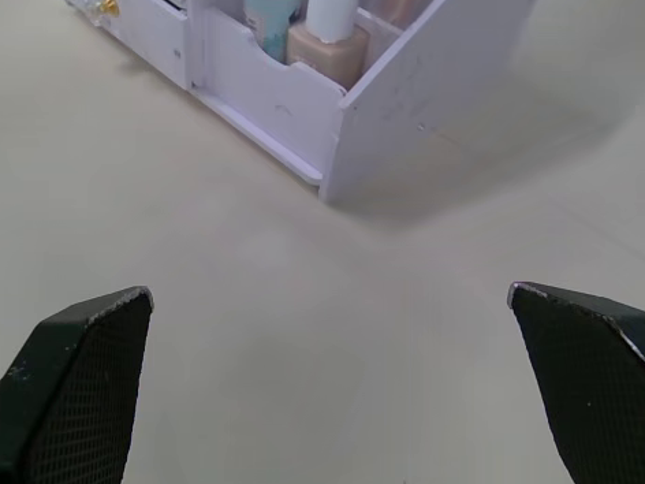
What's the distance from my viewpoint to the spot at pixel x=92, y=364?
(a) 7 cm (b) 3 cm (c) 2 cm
a
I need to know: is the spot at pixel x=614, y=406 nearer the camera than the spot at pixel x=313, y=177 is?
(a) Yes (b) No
a
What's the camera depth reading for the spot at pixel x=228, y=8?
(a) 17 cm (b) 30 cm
b
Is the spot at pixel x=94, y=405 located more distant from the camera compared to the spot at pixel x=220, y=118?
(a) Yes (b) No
b
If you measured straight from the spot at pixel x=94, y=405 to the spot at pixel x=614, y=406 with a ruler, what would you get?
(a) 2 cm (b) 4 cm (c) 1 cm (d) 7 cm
d
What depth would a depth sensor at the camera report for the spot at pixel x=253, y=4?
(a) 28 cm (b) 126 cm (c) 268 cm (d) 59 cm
a
